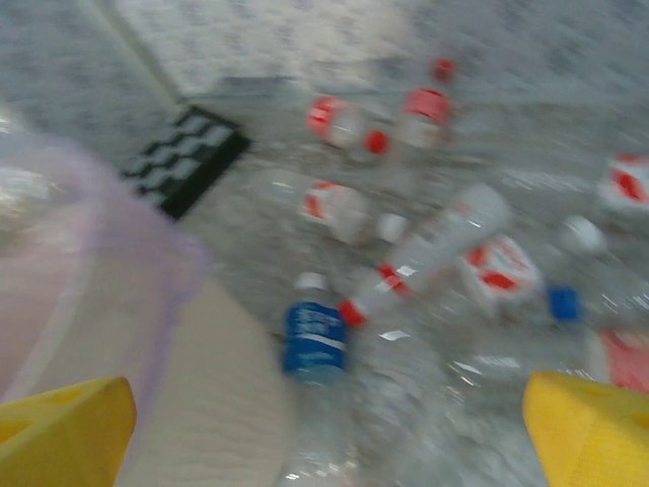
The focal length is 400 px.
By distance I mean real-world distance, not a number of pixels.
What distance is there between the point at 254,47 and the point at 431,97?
14.32 inches

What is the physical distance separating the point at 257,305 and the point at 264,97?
1.460 feet

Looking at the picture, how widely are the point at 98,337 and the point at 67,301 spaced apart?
0.024 m

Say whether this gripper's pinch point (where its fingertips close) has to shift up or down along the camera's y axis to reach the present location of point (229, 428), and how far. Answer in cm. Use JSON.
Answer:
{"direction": "down", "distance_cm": 11.2}

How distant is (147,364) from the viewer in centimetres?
22.3

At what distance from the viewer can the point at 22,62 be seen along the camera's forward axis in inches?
26.42

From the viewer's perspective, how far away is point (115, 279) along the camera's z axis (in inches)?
8.31

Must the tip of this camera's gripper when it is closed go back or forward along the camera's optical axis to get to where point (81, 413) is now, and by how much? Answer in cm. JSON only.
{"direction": "back", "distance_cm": 1.8}

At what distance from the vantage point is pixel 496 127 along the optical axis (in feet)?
1.715

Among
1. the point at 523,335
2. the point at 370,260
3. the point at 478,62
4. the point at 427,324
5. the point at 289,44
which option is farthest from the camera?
the point at 289,44

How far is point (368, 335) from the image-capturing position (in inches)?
17.19

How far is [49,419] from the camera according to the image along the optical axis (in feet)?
0.229

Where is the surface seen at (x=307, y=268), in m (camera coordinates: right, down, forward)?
(-0.023, 0.032, 0.515)

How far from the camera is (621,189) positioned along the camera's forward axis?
35.7 centimetres

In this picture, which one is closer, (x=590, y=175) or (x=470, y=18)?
(x=590, y=175)

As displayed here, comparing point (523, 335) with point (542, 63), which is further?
point (542, 63)

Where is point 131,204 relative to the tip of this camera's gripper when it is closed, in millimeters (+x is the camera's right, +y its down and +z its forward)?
(-117, -59, 142)

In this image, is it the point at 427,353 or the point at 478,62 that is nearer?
the point at 427,353

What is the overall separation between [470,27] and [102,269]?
0.529 metres

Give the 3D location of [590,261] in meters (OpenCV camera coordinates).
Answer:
(0.264, 0.017, 0.392)

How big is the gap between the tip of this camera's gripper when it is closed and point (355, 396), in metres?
0.338

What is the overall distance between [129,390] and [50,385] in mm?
115

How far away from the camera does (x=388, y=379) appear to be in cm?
40.4

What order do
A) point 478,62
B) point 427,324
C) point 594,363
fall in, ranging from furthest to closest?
point 478,62, point 427,324, point 594,363

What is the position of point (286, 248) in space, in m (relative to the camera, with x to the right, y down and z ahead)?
(-0.054, 0.006, 0.546)

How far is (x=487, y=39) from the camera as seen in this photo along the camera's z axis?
520 millimetres

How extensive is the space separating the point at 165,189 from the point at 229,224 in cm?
13.7
